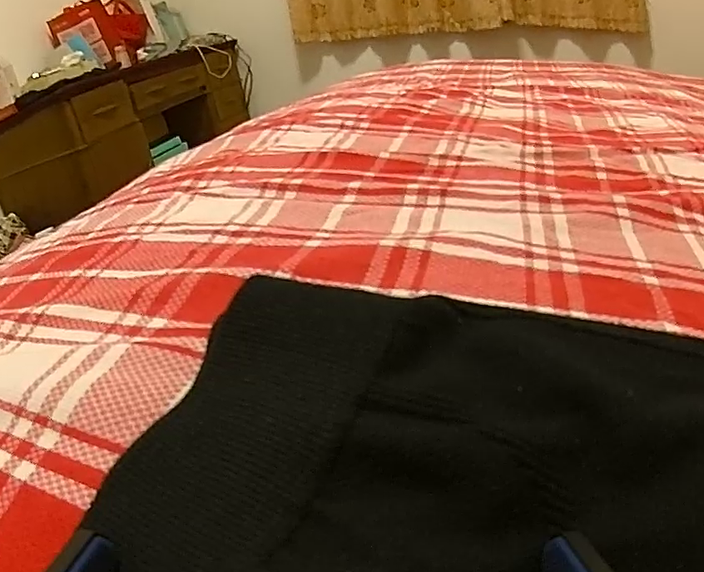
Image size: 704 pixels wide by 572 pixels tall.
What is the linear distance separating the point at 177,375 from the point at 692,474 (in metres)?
0.154

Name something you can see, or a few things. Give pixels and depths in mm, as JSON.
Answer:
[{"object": "bed", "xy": [508, 221], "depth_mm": 260}, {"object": "desk", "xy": [107, 131], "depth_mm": 1518}]

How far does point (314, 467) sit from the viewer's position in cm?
10.7

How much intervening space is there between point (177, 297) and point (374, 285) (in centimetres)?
8.3

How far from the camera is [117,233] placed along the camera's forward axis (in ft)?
0.963

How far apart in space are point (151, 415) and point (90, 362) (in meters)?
0.044

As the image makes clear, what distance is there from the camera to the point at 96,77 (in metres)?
1.447

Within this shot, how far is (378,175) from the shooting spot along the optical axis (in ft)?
1.112

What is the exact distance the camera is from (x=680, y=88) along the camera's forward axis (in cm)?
76.7

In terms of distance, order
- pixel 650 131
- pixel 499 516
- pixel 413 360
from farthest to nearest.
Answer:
pixel 650 131
pixel 413 360
pixel 499 516

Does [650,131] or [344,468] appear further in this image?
[650,131]

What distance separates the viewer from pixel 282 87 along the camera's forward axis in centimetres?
230.1

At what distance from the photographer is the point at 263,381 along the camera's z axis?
0.130 metres

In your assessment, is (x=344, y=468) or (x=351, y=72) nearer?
(x=344, y=468)

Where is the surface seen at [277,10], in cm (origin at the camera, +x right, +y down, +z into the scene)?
(-31.5, -129.4, 209.6)

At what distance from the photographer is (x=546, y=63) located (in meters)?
1.089

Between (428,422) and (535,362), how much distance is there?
0.036m

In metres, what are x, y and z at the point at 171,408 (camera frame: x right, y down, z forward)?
(-0.050, 0.033, 0.132)
